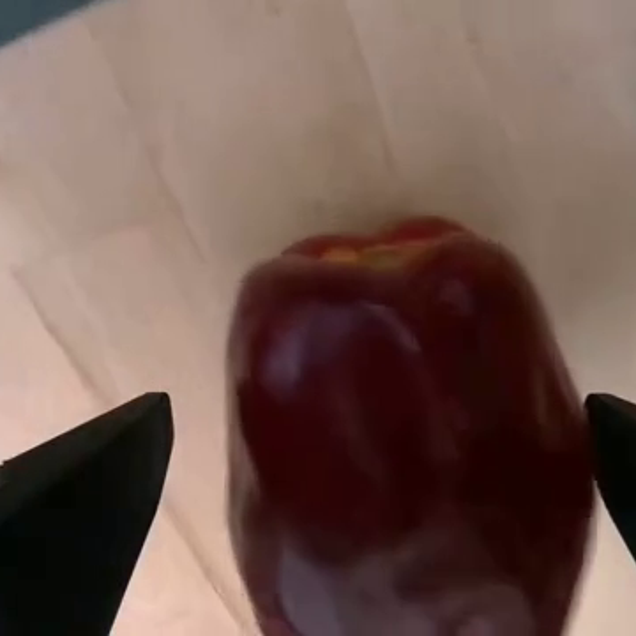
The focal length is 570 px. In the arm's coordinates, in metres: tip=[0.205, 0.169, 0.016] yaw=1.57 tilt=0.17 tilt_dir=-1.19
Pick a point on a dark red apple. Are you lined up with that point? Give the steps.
Dark red apple: pixel (408, 433)
Where the gripper would land: (385, 422)
Offset right in the image ~ 0.004 m
Offset up in the image ~ 0.012 m
Image right, in the arm's axes = (cos(yaw), sin(yaw)) = (cos(1.57), sin(1.57)) = (0.001, 1.000)
Image up, in the arm's axes = (-sin(yaw), cos(yaw)) = (-1.000, 0.001)
Move = offset right * image right + offset up * image up = 0.004 * (0.001, 1.000) + 0.012 * (-1.000, 0.001) = (-0.012, 0.004) m
Goal = tip + move = (0.205, 0.169) + (-0.012, 0.004) = (0.193, 0.173) m
Distance to move = sqrt((-0.012)**2 + 0.004**2) = 0.013 m
Lined up (within 0.02 m)? 0.013 < 0.02, so yes
